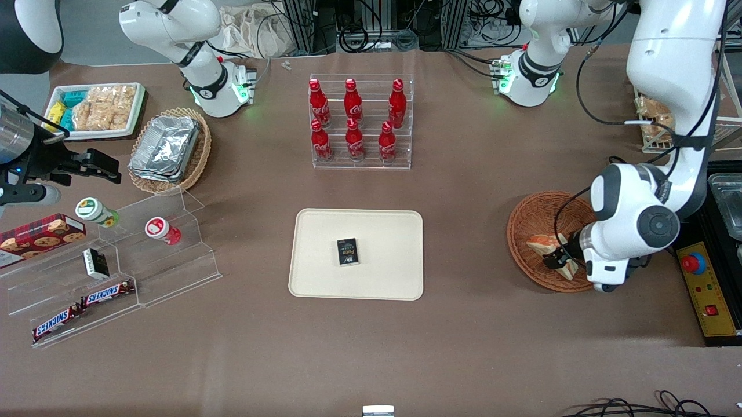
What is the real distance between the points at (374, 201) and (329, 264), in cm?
22.9
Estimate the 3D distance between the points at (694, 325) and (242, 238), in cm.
123.2
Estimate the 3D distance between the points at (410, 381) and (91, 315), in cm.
88.3
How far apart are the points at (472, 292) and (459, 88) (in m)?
0.684
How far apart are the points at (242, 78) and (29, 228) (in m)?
0.747
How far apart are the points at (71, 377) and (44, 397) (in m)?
0.078
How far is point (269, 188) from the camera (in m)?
1.185
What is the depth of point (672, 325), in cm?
97.9
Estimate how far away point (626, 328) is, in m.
0.984
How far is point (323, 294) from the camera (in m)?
1.048
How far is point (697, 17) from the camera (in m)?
0.558
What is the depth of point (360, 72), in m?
1.331
